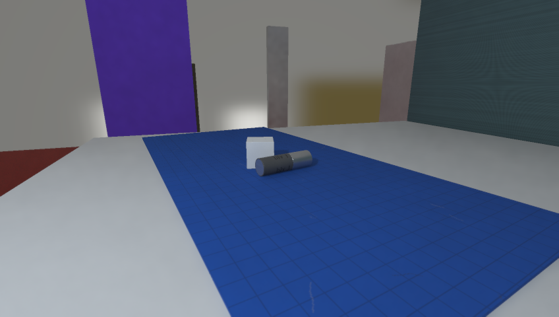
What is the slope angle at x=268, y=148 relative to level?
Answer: about 90°
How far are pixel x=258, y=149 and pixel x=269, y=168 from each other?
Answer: about 0.039 metres
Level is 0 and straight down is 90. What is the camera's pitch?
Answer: about 15°
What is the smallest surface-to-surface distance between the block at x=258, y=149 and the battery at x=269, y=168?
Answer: about 0.005 metres
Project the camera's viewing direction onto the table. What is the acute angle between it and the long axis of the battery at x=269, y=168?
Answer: about 56°
